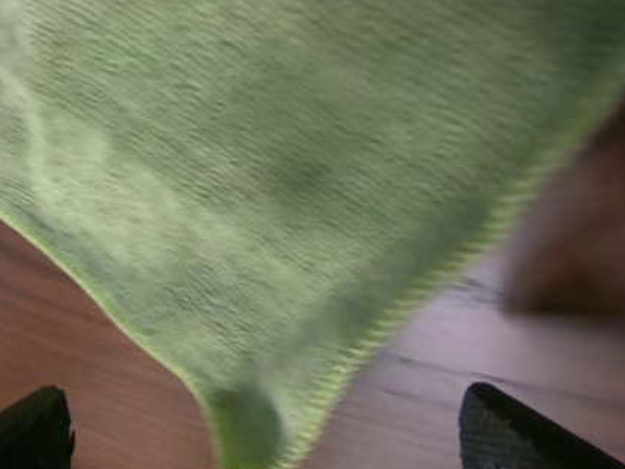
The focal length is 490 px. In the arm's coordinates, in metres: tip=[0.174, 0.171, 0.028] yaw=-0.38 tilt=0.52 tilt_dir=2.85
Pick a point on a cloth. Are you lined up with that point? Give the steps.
Cloth: pixel (265, 142)
Going straight down, the gripper lands at: (334, 318)
Offset right in the picture ≈ -0.022 m
Offset up in the picture ≈ 0.043 m
Picture right, in the arm's axes = (cos(yaw), sin(yaw)) = (cos(-0.38), sin(-0.38)) = (0.929, -0.371)
Picture up, in the arm's axes = (-sin(yaw), cos(yaw)) = (0.371, 0.929)
Move = offset right × picture right + offset up × picture up = -0.022 × (0.929, -0.371) + 0.043 × (0.371, 0.929) = (-0.004, 0.048) m
Goal = tip + move = (0.174, 0.171) + (-0.004, 0.048) = (0.170, 0.219) m
Distance to move = √((-0.004)² + 0.048²) = 0.048 m
Lined up (within 0.02 m)? 0.048 ≥ 0.02, so no
